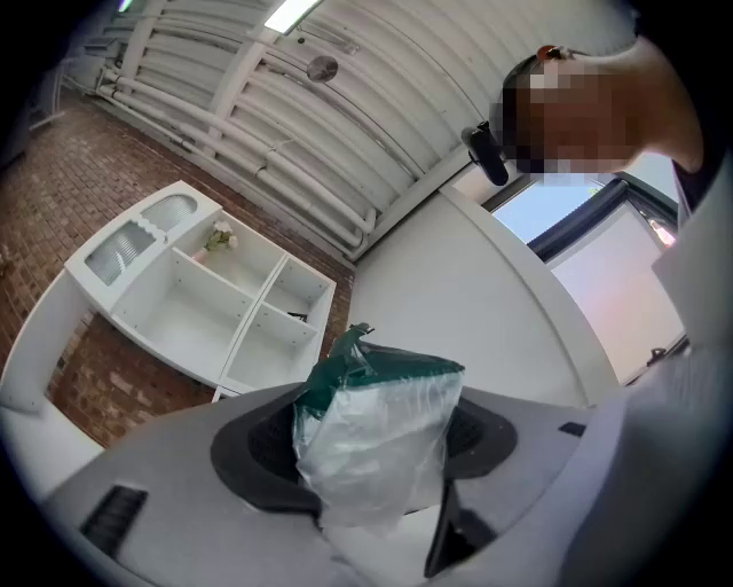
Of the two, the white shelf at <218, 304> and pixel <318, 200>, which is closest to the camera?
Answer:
The white shelf at <218, 304>.
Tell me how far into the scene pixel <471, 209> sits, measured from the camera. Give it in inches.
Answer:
33.4 inches.
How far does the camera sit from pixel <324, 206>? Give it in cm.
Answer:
146.8 centimeters.
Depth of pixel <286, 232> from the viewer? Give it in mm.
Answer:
1349 millimeters.
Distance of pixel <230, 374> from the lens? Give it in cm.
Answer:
58.4 centimeters.
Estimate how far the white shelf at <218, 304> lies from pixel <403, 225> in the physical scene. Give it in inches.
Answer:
58.4 inches.
